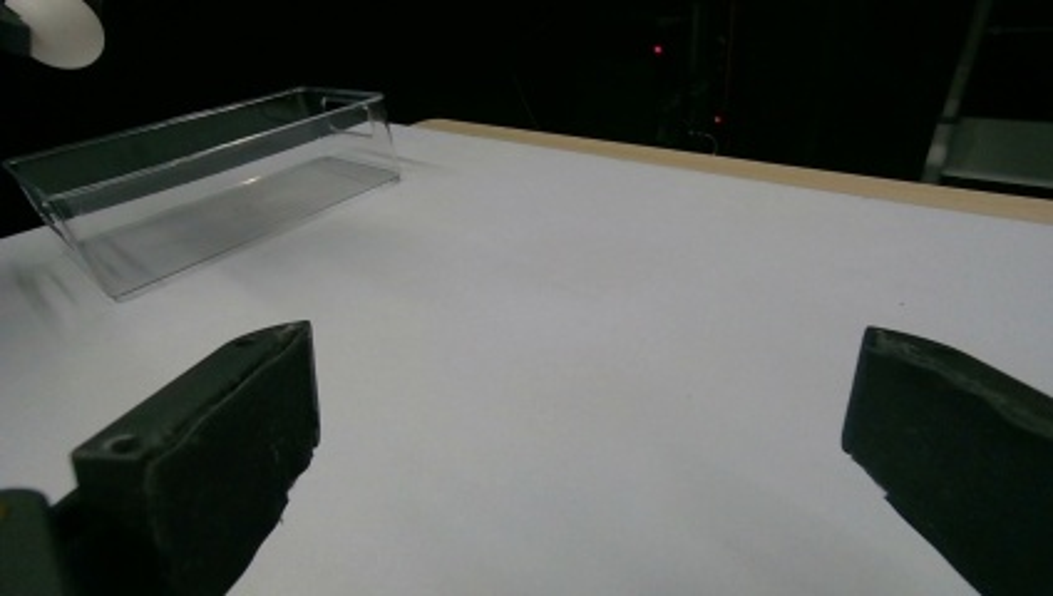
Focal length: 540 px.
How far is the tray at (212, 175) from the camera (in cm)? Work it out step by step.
Actual size ≈ 25.2 cm
Edges: (55, 230), (390, 146)
Size in pixels = √((390 - 55)² + (230 - 146)²) = 345 px
Distance = focal length · actual size / size in pixels = 540 · 25.2 / 345 = 39.4 cm
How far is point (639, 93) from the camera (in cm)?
152.9
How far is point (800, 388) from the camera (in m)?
0.230
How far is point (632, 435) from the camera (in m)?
0.220
